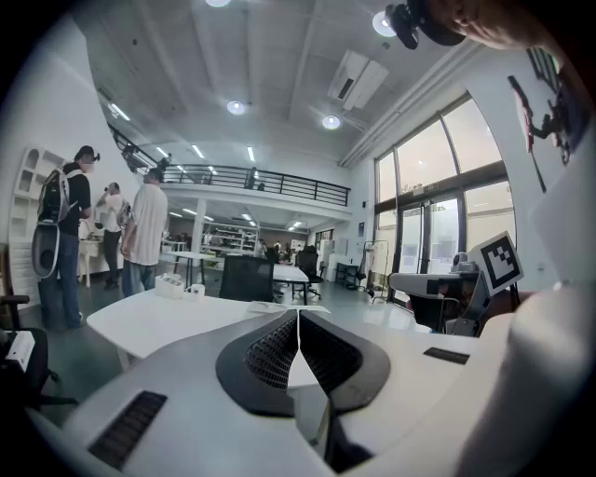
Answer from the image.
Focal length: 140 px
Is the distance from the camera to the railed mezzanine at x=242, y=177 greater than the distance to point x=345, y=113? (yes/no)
Yes.
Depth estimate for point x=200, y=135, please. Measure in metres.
4.190
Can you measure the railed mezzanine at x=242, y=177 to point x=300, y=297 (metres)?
4.502
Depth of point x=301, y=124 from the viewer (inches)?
178.1
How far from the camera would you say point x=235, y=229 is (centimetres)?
534.4
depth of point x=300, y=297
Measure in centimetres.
301.4
